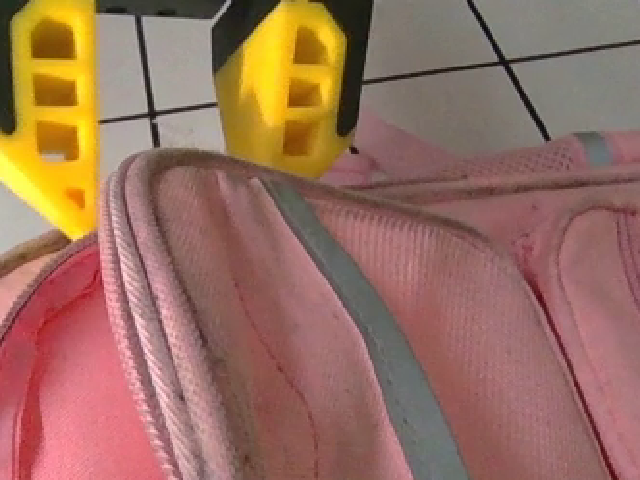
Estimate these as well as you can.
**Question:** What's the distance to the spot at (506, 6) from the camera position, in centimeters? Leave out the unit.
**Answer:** 49

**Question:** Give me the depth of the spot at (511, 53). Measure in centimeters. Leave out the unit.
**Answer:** 46

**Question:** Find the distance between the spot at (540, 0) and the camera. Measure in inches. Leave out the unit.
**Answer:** 19

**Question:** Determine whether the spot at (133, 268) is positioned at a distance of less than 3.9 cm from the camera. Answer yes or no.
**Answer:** no

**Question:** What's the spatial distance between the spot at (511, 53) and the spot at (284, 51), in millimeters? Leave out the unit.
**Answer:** 290

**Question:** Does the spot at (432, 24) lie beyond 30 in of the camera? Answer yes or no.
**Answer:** no

